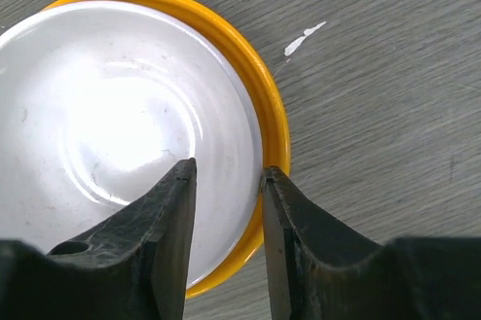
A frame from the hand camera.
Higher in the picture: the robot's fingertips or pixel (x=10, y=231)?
the robot's fingertips
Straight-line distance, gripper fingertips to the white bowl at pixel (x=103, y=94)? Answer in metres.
0.063
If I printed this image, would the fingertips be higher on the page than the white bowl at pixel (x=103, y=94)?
no
